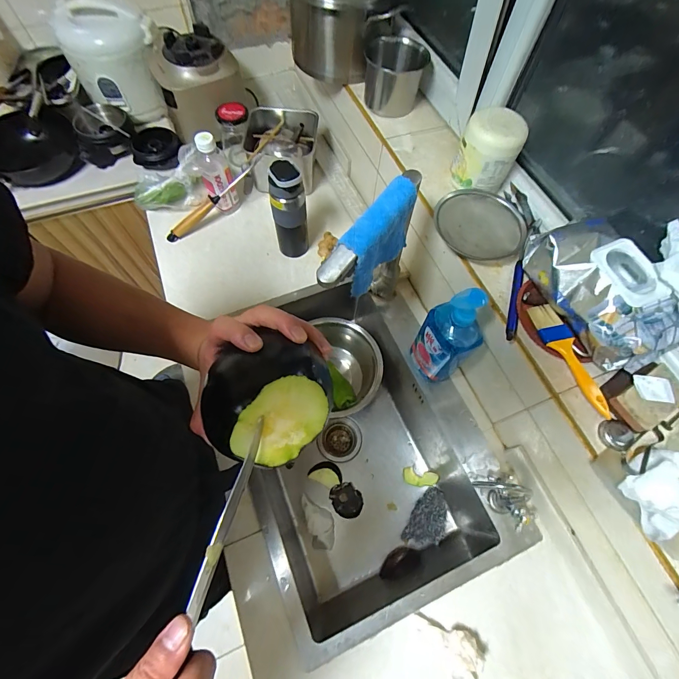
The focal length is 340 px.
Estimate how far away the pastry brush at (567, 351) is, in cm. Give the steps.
Edge pixels: (533, 306), (611, 418)
Physical span across the view ~ 20.2 cm
Span in pixels = sqrt((611 - 533)**2 + (418 - 306)**2) = 136 px
Distance = focal length * physical span / span in pixels = 340 * 20.2 / 136 = 50.5 cm
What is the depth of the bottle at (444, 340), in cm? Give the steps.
Edge pixels: (487, 296), (416, 368)
Physical span across the view ~ 18.2 cm
Span in pixels = sqrt((487 - 416)**2 + (368 - 296)**2) = 101 px
Distance = focal length * physical span / span in pixels = 340 * 18.2 / 101 = 61.3 cm
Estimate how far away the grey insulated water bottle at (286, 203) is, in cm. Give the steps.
Edge pixels: (282, 159), (296, 258)
Physical span across the view ~ 22.3 cm
Span in pixels = sqrt((296 - 282)**2 + (258 - 159)**2) = 100 px
Distance = focal length * physical span / span in pixels = 340 * 22.3 / 100 = 75.8 cm
